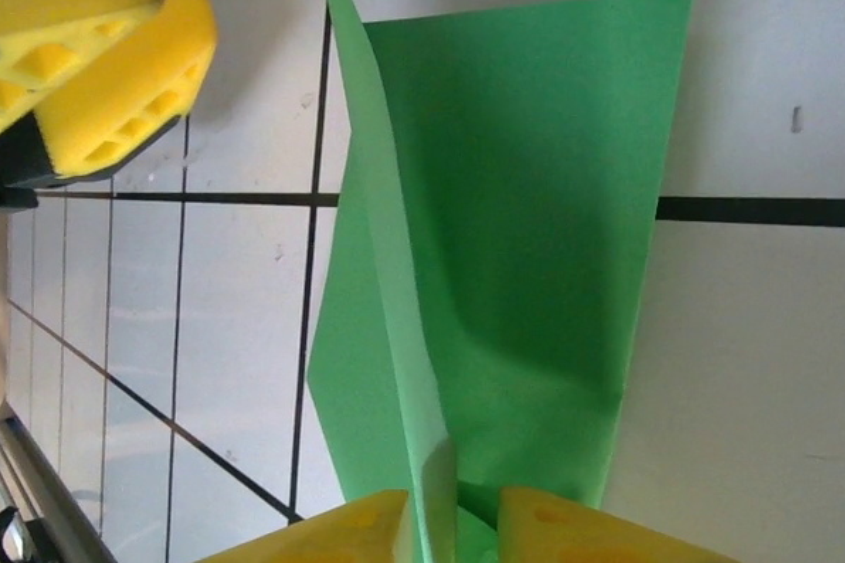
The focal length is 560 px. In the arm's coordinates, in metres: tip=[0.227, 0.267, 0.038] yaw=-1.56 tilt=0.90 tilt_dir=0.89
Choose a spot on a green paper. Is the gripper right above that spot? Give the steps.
Green paper: at (512, 128)
Going straight down, the gripper lands at: (541, 488)
Error right in the picture ≈ 0.002 m
Error up in the picture ≈ 0.071 m
Picture right, in the arm's axes = (cos(yaw), sin(yaw)) = (cos(-1.56), sin(-1.56)) = (0.011, -1.000)
Picture up, in the arm's axes = (-sin(yaw), cos(yaw)) = (1.000, 0.011)
Move = error right · picture right + error up · picture up = 0.002 · (0.011, -1.000) + 0.071 · (1.000, 0.011) = (0.071, -0.001) m
Target = tip + move = (0.227, 0.267) + (0.071, -0.001) = (0.298, 0.266) m
Length of the move = √(0.071² + (-0.001)²) = 0.071 m
Lined up (within 0.02 m)? 0.071 ≥ 0.02, so no
